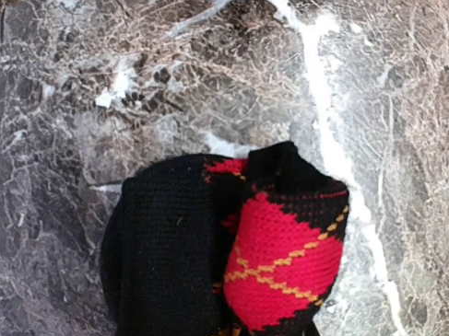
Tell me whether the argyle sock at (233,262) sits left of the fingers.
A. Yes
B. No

A

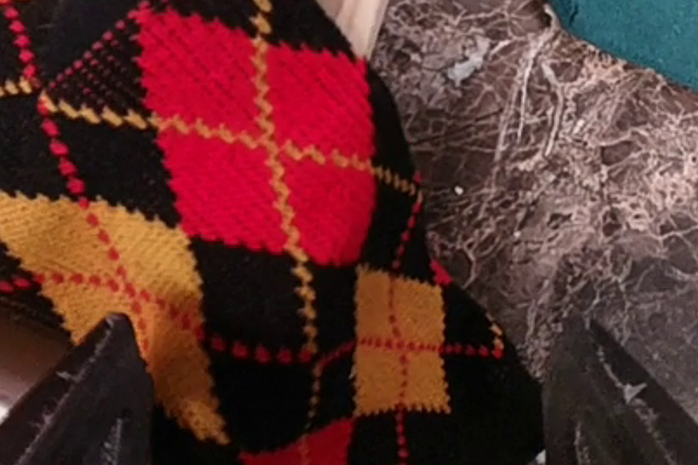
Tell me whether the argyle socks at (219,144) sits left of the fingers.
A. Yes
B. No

A

